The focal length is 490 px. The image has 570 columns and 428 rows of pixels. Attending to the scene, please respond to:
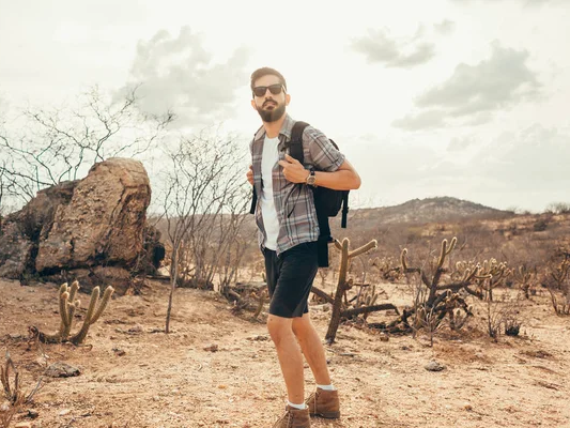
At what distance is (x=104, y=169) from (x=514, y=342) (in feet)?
20.3

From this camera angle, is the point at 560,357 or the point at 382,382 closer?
the point at 382,382

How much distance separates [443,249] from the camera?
21.0 ft

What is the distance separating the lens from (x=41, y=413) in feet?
9.58

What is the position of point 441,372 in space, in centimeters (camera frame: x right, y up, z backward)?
(141, -144, -446)

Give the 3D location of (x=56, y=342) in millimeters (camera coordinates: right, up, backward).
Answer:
(-2245, -1264, -4716)

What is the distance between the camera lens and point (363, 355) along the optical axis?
4.98 metres

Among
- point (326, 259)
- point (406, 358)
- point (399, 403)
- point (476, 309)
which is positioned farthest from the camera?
point (476, 309)

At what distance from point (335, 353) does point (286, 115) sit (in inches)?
115

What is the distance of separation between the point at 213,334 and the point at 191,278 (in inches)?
115

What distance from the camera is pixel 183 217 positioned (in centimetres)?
778

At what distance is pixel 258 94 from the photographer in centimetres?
282

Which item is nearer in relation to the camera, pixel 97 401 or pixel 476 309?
pixel 97 401

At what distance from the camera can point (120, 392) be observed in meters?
3.35

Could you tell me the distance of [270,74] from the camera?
9.24ft

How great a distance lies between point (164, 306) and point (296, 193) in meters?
4.87

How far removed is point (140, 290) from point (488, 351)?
4.91m

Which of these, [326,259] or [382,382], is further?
[382,382]

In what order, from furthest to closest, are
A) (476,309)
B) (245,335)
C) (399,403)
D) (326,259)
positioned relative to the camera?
1. (476,309)
2. (245,335)
3. (399,403)
4. (326,259)

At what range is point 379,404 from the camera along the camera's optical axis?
3.40m

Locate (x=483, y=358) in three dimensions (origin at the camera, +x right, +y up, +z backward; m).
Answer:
(2.05, -1.49, -5.09)

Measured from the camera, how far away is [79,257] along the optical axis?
22.9 ft

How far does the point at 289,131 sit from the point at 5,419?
2.15m
